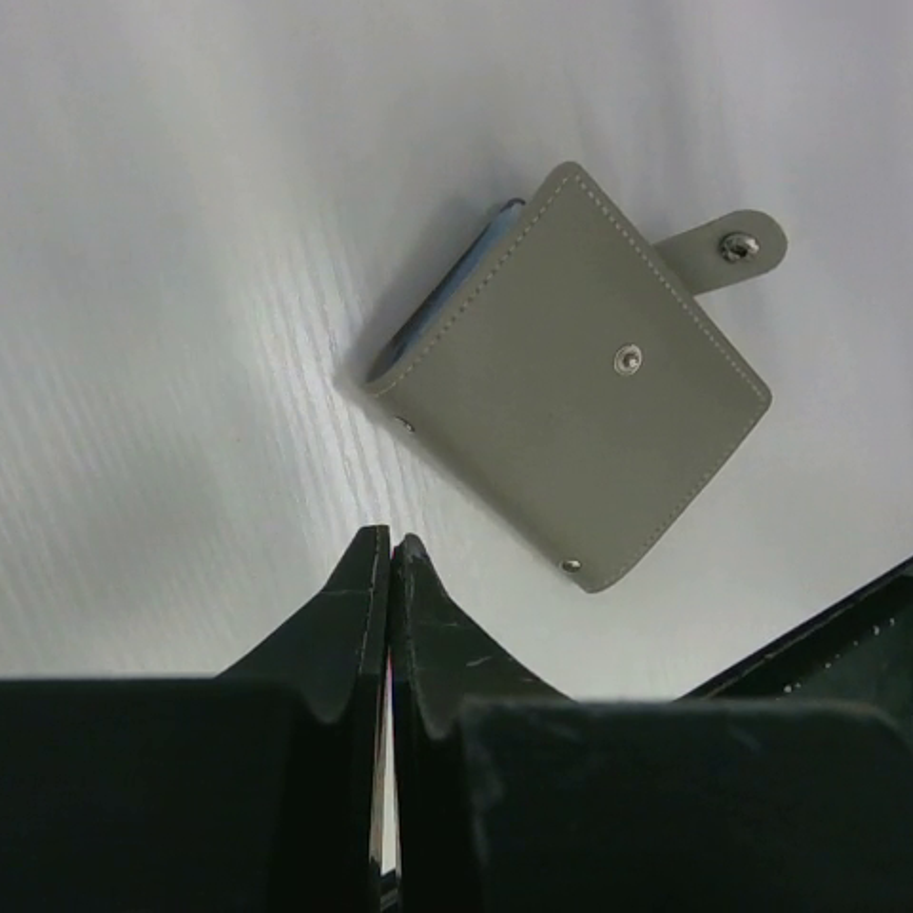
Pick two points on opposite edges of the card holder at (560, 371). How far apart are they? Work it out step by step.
Real size ≈ 10.2 cm
Opposite edges: (478, 493), (710, 223)
Size in pixels = √((710 − 478)² + (493 − 223)²) = 356 px
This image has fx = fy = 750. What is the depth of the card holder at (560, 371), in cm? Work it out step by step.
Depth = focal length × real size ÷ size in pixels = 750 × 10.2 ÷ 356 = 21.5 cm
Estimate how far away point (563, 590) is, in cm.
24.3
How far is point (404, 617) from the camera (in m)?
0.099
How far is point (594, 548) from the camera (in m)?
0.225
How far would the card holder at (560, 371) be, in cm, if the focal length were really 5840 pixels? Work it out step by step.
Depth = focal length × real size ÷ size in pixels = 5840 × 10.2 ÷ 356 = 167.3 cm
